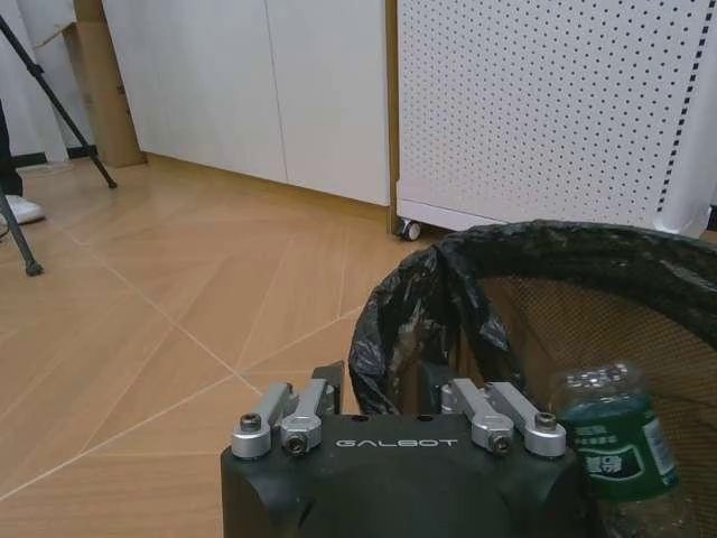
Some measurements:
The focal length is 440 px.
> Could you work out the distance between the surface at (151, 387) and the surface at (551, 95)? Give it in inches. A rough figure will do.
29 inches
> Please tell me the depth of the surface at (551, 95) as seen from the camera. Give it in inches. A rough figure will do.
27 inches
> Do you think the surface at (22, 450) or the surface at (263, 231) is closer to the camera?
The surface at (22, 450)
